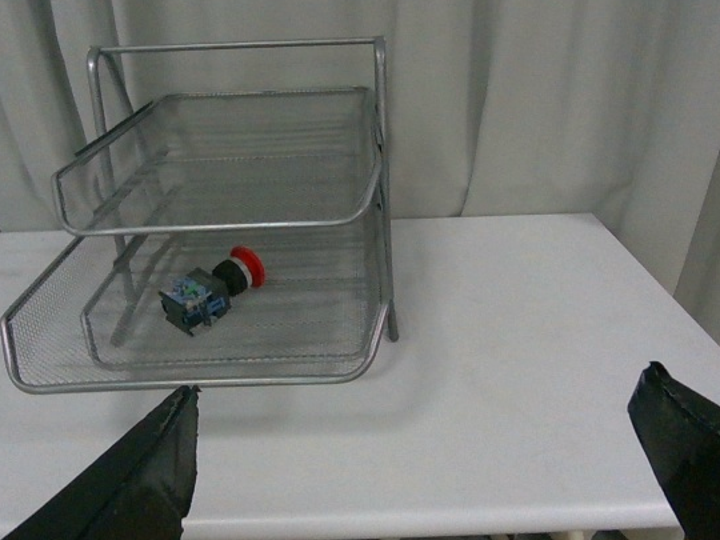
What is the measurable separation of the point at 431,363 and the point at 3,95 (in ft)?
1.918

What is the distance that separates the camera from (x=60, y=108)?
2.099 feet

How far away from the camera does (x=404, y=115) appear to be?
66.8cm

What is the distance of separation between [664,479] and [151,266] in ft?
2.065

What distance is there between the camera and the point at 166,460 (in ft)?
0.273

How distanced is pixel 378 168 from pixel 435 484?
0.245 meters

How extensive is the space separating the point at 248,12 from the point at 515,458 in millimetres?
525

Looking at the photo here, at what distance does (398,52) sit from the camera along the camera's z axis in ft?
2.043

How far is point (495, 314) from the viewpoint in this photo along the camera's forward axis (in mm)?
568

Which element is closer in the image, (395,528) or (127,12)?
(395,528)

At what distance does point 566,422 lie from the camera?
1.445ft

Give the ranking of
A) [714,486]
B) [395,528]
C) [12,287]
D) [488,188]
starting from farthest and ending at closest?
[488,188]
[12,287]
[395,528]
[714,486]

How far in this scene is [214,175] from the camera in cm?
67.9

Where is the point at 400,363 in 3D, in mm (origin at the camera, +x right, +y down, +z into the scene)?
(38, 88, 504)

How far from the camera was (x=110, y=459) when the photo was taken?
0.077 metres

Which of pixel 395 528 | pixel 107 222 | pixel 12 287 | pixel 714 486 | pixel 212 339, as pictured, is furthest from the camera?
pixel 12 287

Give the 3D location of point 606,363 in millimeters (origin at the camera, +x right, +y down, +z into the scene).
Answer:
(231, 88, 500)

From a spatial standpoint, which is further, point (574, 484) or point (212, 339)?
point (212, 339)

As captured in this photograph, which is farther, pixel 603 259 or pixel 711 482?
pixel 603 259

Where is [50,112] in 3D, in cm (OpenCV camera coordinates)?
(-37.7, -19.1, 63.2)

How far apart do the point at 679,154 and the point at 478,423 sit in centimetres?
47.0

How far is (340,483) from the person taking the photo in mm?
393

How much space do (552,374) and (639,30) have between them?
416mm
